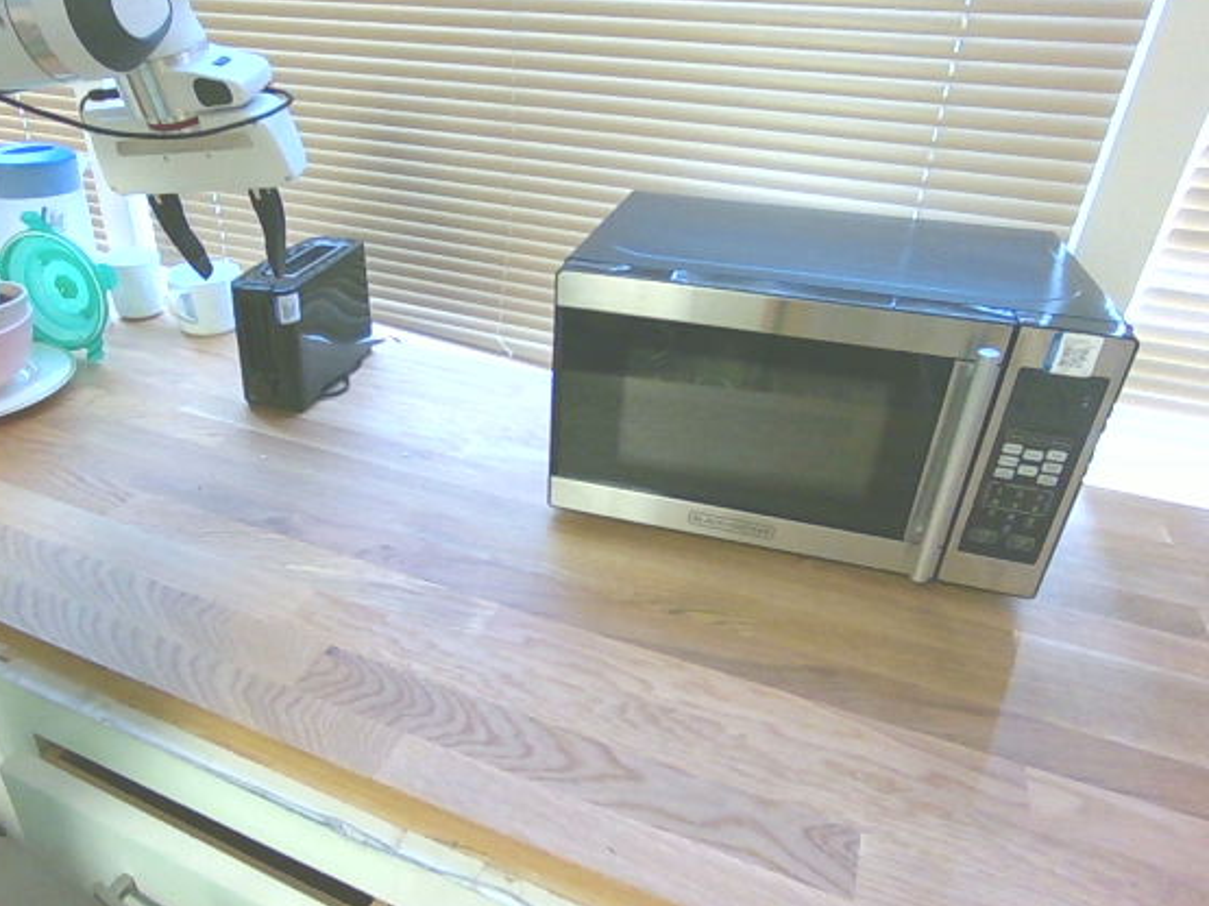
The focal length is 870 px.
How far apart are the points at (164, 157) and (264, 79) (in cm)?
12.6
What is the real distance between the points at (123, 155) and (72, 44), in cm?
19.1
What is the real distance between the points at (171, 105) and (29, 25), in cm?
13.4
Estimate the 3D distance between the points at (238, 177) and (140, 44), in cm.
15.8
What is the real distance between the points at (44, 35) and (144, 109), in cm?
12.6
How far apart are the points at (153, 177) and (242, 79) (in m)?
0.152
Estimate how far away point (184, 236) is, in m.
0.850
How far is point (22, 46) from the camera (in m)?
0.617
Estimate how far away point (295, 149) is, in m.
0.767
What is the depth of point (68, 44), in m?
0.611
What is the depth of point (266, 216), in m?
0.816
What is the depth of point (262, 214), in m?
0.815
